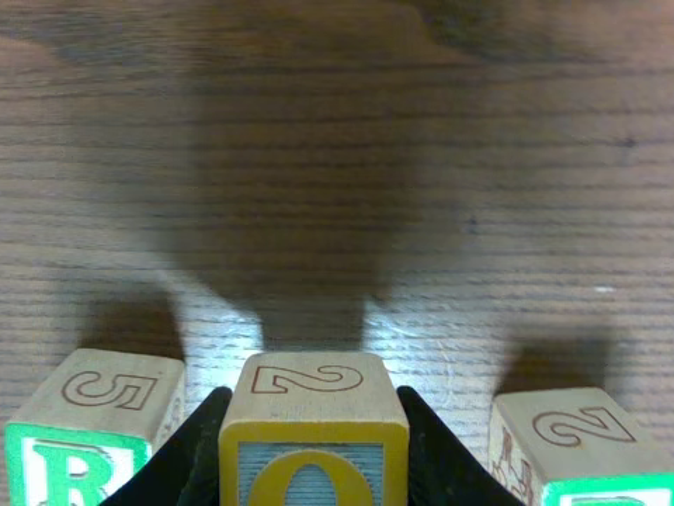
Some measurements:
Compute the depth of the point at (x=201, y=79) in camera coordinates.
Around 3.8 inches.
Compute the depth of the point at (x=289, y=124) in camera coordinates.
Around 4.0 inches.
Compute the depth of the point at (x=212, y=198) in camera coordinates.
Around 4.2 inches.
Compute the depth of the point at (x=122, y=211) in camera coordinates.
Around 4.1 inches.
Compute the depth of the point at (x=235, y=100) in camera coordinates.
Around 3.9 inches.
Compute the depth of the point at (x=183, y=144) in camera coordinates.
Around 4.0 inches.
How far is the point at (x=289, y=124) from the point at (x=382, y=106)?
Around 0.8 inches.
